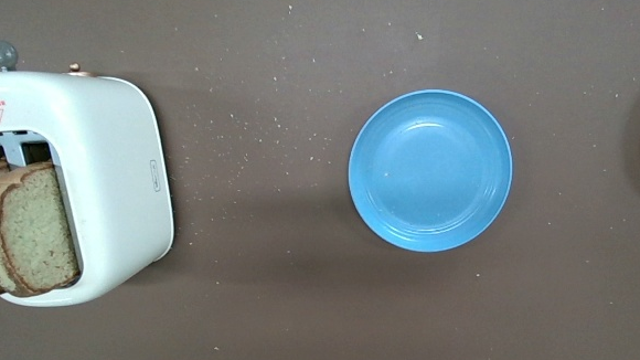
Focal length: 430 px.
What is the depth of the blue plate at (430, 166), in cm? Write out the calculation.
True size ≈ 19.7 cm
Edges: (349, 170), (511, 170)
Size in the image = 511 − 349 = 162 px
Distance = focal length × true size / size in the image = 430 × 19.7 / 162 = 52.3 cm
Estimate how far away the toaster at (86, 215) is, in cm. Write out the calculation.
True size ≈ 22.7 cm
Edges: (83, 73), (88, 301)
Size in the image = √((88 − 83)² + (301 − 73)²) = 228 px
Distance = focal length × true size / size in the image = 430 × 22.7 / 228 = 42.8 cm
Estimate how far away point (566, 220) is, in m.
0.56
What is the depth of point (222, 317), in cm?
59.5
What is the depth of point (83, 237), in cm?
39.7
